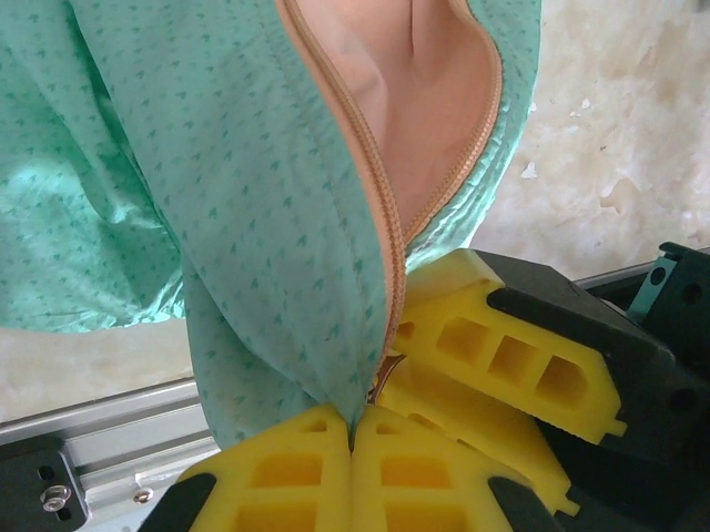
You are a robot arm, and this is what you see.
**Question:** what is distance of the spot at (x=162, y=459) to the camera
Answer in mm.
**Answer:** 269

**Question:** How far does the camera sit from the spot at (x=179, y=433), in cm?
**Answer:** 26.7

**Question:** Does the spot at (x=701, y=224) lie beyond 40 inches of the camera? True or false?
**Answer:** False

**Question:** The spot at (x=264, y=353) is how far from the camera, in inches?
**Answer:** 4.0

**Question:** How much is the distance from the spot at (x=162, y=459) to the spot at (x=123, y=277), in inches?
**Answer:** 5.6

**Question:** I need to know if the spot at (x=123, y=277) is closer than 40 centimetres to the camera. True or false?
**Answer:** True

